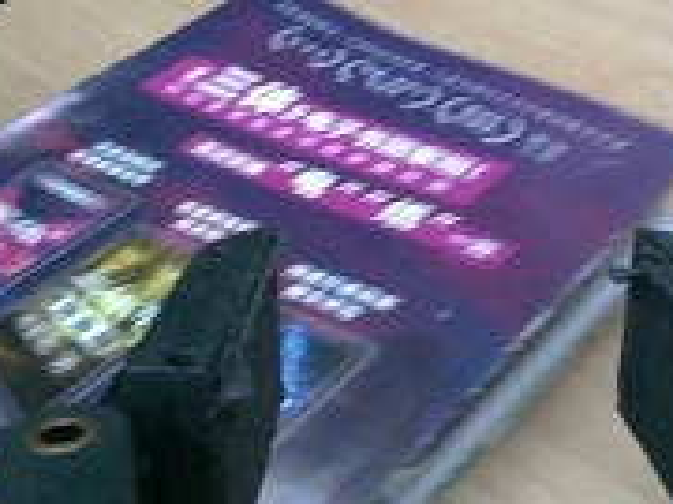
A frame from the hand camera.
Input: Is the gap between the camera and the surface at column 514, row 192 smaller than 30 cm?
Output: Yes
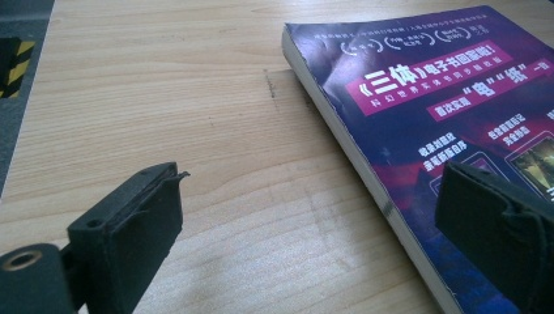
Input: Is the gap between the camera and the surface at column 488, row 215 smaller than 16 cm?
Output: Yes
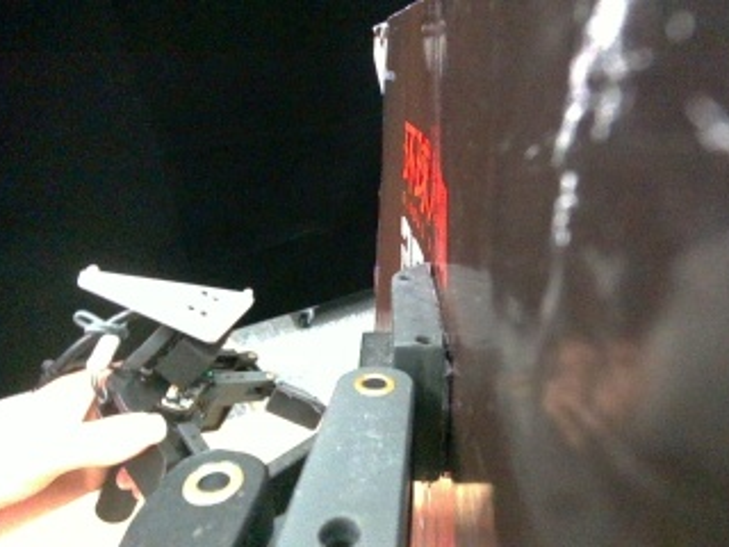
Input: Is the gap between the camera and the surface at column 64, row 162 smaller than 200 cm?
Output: Yes
